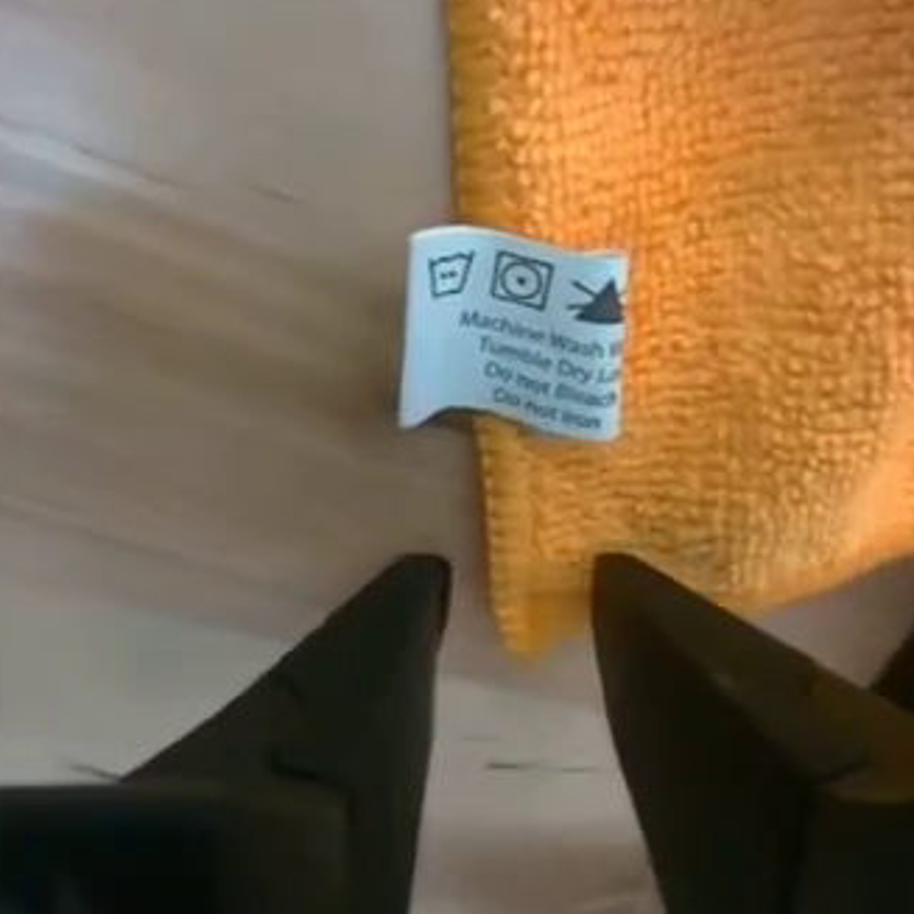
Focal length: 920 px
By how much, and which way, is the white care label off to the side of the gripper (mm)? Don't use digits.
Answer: five millimetres to the left
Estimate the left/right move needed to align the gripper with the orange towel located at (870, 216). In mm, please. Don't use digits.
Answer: twenty-seven millimetres to the right
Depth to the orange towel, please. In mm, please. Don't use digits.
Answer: eighty millimetres
